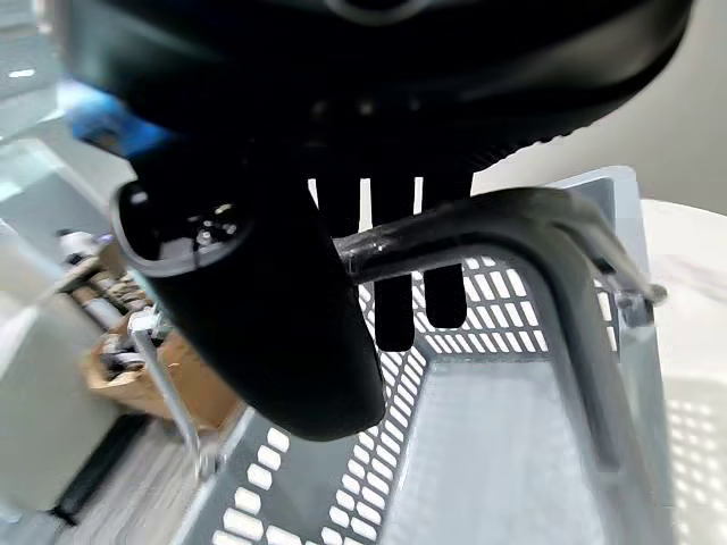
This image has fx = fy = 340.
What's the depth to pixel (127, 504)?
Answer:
1433 mm
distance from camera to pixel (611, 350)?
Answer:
79 mm
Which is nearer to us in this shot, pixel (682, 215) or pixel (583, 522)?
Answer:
pixel (583, 522)
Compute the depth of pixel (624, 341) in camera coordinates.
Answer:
165 mm
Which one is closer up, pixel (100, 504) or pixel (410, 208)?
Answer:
pixel (410, 208)
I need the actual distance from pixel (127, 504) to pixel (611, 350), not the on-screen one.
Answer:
1940 mm
